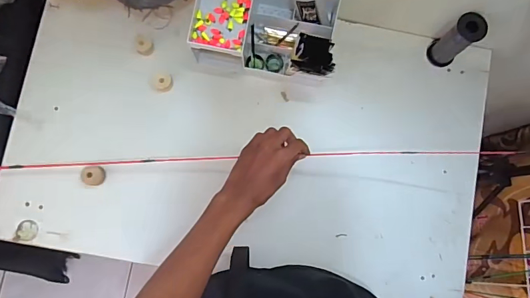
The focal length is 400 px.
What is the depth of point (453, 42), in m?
0.66
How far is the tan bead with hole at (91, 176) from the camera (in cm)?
67.0
